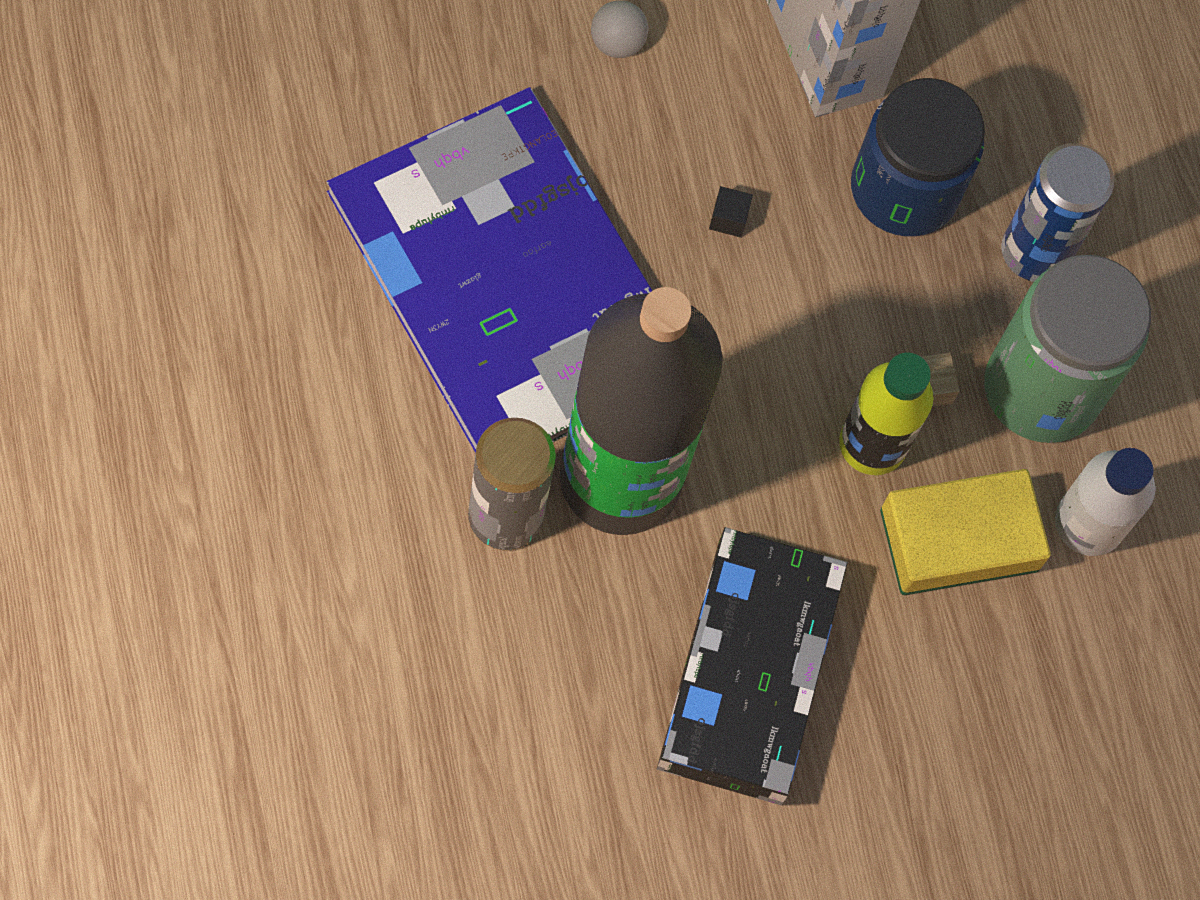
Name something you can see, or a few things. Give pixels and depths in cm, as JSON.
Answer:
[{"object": "ball", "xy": [619, 29], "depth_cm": 212.5}]

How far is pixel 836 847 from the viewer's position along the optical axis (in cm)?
197.3

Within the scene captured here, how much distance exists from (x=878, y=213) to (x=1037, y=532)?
26.8 cm

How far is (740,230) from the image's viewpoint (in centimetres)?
210.9

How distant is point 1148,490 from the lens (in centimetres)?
198.0

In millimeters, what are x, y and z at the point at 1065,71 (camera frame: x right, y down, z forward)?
(354, -288, 2190)

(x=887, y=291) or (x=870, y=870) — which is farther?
(x=887, y=291)

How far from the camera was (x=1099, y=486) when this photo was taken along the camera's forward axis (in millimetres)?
1977

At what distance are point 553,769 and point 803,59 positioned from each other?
22.35 inches

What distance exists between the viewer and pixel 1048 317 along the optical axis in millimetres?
1952

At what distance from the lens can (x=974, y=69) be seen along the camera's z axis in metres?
2.184

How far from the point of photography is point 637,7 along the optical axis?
214.0cm

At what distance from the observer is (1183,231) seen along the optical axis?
2153 mm

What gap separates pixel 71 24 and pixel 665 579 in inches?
23.91

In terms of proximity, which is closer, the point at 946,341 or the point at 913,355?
the point at 913,355

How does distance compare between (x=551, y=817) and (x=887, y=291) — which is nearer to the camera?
(x=551, y=817)

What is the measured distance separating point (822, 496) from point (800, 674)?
0.487ft

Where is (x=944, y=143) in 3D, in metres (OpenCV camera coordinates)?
(0.244, -0.217, 2.041)
